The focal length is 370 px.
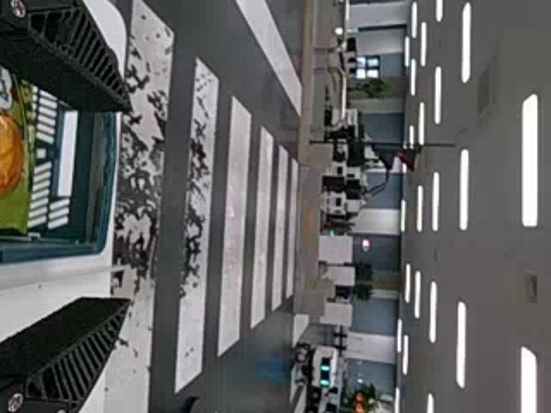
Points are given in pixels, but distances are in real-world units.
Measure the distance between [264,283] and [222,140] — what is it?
2.082 meters

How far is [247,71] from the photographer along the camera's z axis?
3.606 metres

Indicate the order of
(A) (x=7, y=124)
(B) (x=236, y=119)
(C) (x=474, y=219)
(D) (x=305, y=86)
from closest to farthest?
(A) (x=7, y=124) < (B) (x=236, y=119) < (C) (x=474, y=219) < (D) (x=305, y=86)

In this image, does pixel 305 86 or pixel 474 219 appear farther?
pixel 305 86

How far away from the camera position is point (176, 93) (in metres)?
2.288

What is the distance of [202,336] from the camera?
110.45 inches

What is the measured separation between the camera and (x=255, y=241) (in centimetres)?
412.4

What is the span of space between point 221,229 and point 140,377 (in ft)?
4.482

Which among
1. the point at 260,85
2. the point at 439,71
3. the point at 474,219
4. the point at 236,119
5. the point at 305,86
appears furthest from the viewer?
the point at 439,71

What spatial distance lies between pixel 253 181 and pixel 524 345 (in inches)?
121.67

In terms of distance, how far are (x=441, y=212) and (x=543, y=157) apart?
4441 millimetres

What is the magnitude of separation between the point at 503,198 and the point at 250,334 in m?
3.294

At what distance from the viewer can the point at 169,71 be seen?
2.201 metres

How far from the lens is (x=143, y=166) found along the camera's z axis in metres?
1.976

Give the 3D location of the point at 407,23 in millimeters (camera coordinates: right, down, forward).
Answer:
(5002, -6998, 14285)

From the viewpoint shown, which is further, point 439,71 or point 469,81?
point 439,71

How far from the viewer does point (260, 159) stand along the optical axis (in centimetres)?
421.1

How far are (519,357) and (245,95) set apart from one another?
12.267ft

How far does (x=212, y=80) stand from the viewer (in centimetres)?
282.3

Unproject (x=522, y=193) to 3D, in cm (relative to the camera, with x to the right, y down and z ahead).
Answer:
(249.3, -13.1, 383.7)

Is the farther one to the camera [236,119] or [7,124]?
[236,119]

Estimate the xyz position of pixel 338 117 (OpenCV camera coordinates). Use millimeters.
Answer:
(1416, -2017, 8524)

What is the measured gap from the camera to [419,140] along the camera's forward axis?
10.609 meters
